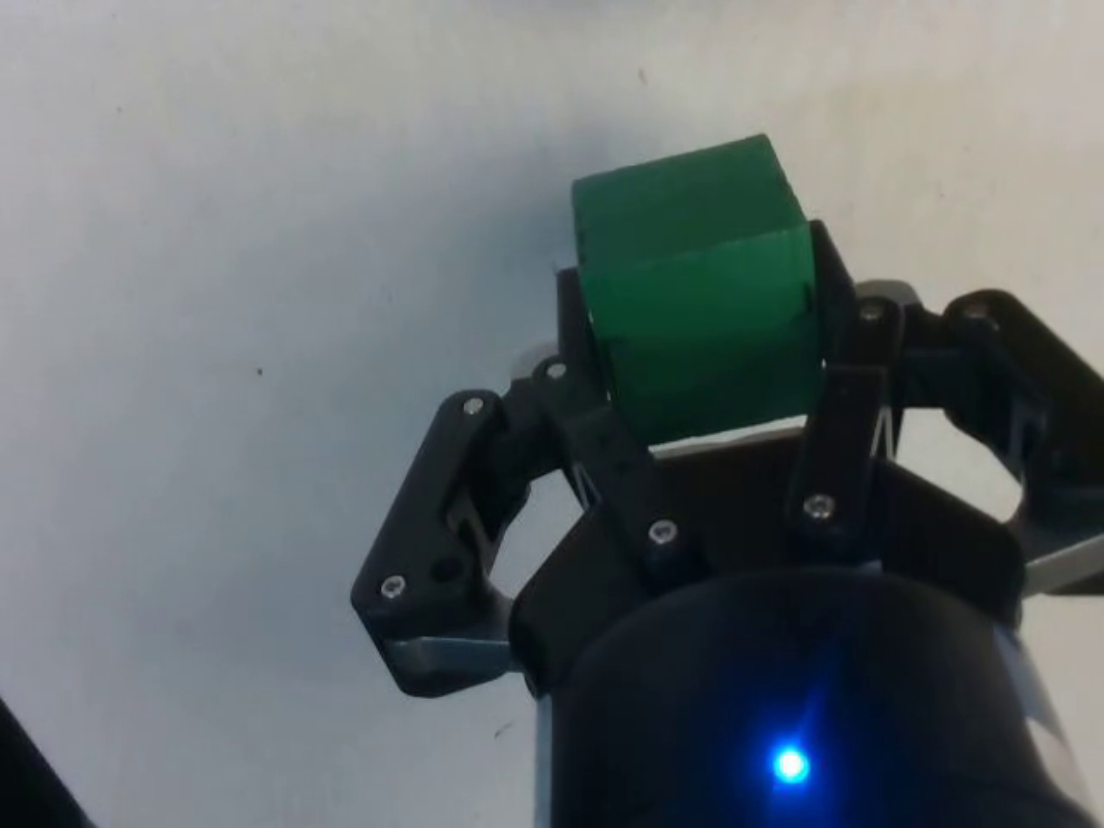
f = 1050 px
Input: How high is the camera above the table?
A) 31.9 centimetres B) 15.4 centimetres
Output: A
